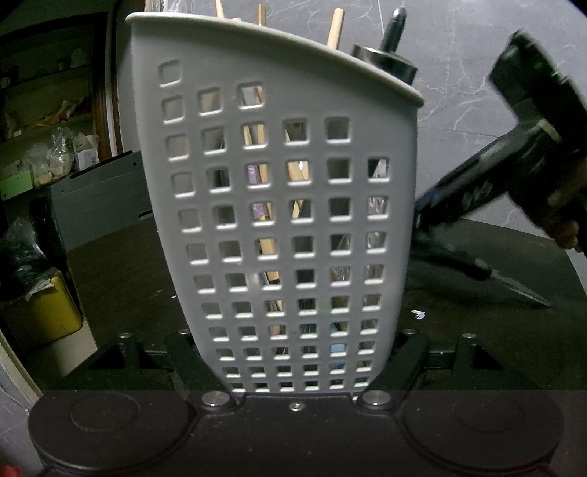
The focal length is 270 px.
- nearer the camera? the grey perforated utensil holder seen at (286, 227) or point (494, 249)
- The grey perforated utensil holder seen at (286, 227)
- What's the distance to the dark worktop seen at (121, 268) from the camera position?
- 311 millimeters
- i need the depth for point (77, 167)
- 1374 millimeters
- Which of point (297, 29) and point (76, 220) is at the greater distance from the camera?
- Point (76, 220)
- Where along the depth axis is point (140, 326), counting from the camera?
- 204 millimeters
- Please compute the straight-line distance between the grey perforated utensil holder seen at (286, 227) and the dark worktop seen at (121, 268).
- 338 millimeters
